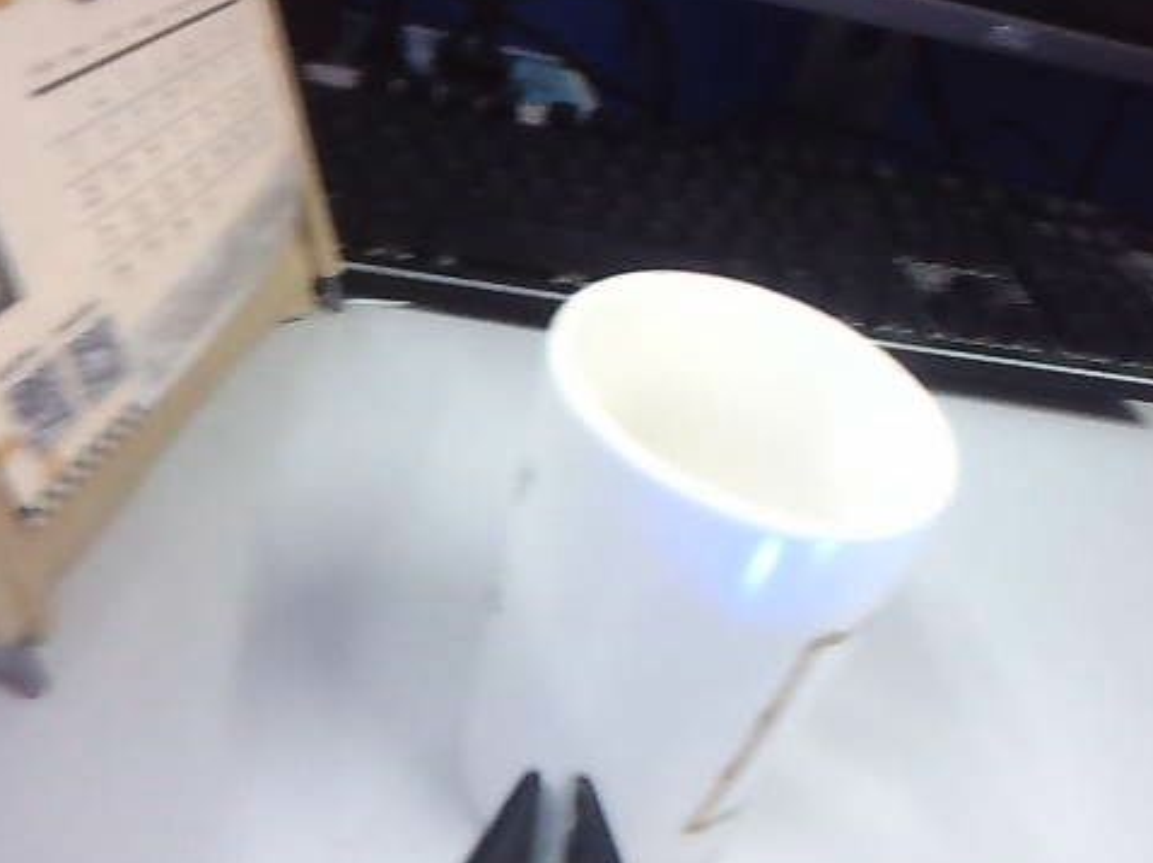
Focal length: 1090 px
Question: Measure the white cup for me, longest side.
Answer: 11.1 centimetres.

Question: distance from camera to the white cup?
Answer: 25.1 centimetres.

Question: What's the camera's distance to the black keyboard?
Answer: 42.9 centimetres.

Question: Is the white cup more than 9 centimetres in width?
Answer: Nope.

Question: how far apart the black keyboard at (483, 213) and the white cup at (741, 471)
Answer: 21.5 centimetres.

